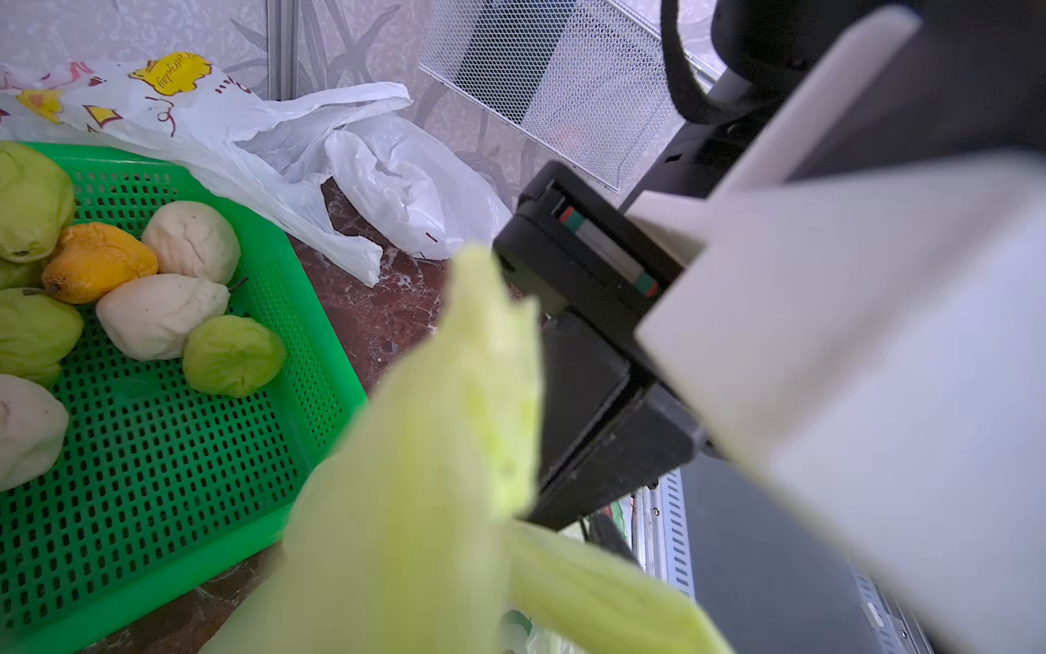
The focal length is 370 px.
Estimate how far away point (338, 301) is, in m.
0.469
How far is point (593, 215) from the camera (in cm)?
9.1
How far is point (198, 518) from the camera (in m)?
0.284
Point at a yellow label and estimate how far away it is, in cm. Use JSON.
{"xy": [169, 74], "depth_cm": 34.7}
